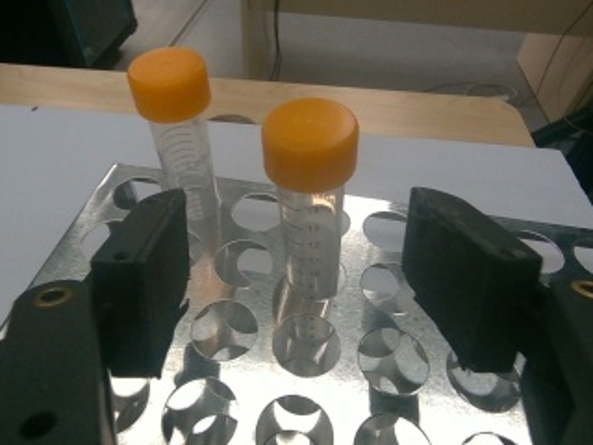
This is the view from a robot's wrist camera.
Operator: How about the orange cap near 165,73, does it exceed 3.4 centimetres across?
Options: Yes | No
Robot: No
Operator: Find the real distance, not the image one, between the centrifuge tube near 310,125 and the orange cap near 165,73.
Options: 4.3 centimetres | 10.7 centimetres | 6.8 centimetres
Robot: 4.3 centimetres
